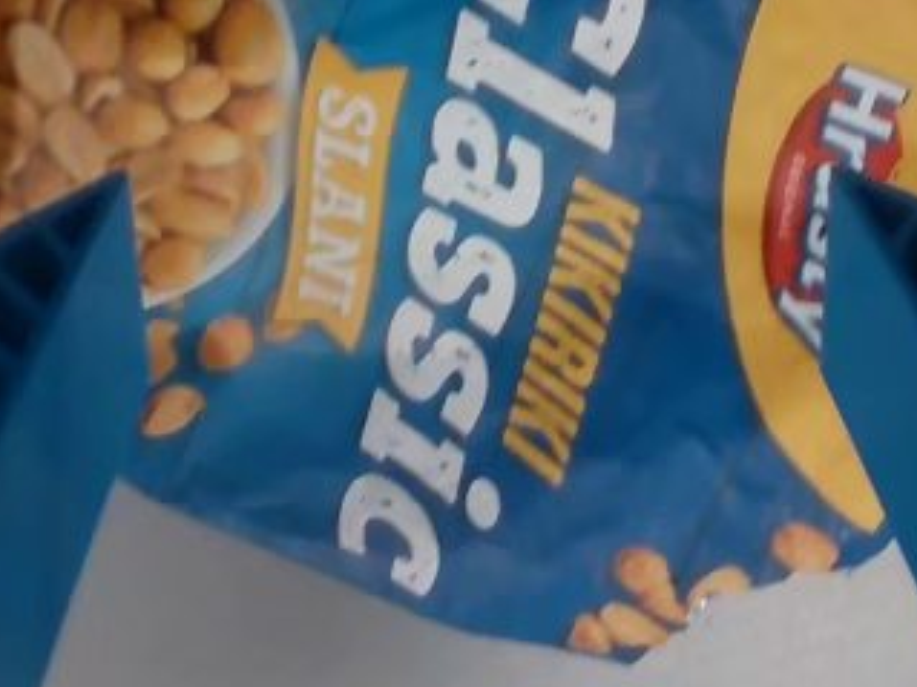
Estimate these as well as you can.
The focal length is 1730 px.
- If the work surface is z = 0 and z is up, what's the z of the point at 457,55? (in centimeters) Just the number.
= 2
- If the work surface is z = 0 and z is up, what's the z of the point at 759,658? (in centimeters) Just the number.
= 0
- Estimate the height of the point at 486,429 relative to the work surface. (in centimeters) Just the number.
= 2
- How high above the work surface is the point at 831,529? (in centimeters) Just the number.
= 4
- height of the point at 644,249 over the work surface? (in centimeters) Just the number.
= 2
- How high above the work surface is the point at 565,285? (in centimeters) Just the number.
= 2
